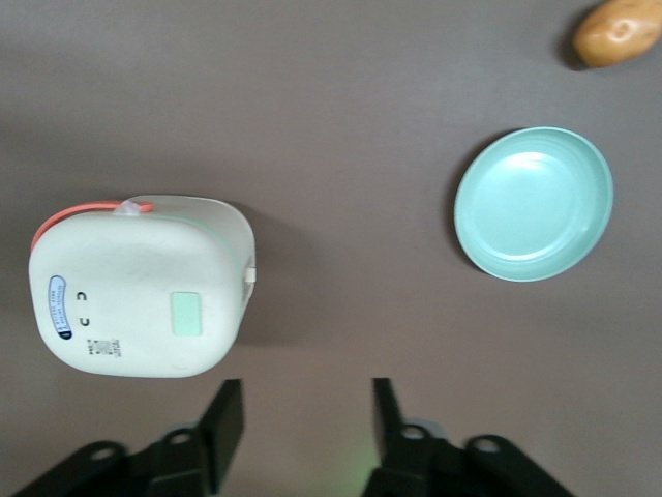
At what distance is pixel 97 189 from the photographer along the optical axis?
509 millimetres

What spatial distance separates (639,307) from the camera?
56.7 cm

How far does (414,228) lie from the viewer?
529mm

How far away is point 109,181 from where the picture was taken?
50.7 cm

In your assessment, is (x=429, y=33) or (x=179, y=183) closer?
(x=429, y=33)

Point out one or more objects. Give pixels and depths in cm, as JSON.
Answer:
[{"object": "cooker", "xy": [114, 258], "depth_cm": 34.7}]

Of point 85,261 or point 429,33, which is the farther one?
point 429,33

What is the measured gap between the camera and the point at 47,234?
0.350 m

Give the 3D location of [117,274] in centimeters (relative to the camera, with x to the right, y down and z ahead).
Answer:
(-19.3, 2.3, 35.0)

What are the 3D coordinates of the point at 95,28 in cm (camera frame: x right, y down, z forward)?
(-27.8, -25.5, 45.7)

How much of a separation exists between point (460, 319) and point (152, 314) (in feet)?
1.328

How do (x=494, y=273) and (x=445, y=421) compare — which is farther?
(x=445, y=421)

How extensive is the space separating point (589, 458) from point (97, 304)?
748 mm

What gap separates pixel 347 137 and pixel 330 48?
10.3 cm

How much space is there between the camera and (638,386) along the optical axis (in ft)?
1.985

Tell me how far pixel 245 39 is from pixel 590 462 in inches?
31.90

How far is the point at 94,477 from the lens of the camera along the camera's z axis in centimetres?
9.1

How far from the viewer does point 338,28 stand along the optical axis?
46.0 centimetres
